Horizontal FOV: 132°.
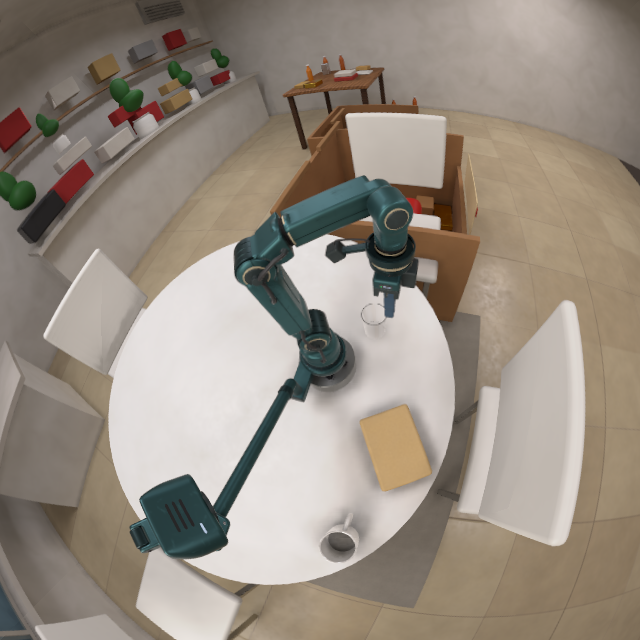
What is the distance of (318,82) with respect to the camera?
2253 mm

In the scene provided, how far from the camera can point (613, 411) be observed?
93.0 centimetres

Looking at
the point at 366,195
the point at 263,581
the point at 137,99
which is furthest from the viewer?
the point at 137,99

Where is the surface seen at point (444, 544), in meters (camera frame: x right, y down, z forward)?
(0.584, 1.052, 0.913)

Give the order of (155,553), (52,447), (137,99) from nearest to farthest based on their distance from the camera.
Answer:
(155,553) < (52,447) < (137,99)

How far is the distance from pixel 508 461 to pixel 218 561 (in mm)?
756

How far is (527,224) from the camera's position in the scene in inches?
68.62

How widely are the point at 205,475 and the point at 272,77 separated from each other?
541.5cm

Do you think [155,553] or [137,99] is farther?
[137,99]

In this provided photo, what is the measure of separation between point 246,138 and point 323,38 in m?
2.087

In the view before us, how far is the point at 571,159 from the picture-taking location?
215.6 centimetres

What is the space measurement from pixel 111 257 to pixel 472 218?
3.009 metres

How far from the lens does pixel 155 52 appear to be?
195.6 cm

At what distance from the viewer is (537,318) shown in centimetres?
136.4

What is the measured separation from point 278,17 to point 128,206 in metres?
3.727

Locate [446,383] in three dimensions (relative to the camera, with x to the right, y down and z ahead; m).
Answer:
(0.324, 0.163, 0.651)

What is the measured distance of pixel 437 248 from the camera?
106.6 cm

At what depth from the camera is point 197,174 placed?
2.986m

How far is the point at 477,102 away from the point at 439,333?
4469 millimetres

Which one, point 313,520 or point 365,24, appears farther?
point 365,24

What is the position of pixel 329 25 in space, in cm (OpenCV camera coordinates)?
(14.0, -433.9, 244.3)

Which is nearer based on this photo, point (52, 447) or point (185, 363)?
point (185, 363)

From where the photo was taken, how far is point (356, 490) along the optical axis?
1.856ft
